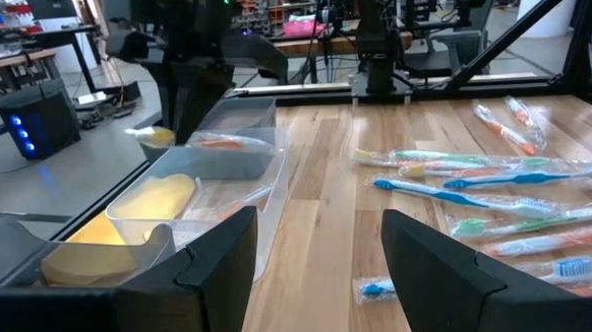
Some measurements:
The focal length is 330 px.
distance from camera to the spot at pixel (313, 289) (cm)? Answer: 28.7
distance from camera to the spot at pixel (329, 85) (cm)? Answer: 80.9
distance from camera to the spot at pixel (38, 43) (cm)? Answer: 314.3
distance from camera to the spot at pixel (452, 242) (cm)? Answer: 8.1
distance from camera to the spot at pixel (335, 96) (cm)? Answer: 74.7
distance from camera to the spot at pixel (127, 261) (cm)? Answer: 32.3
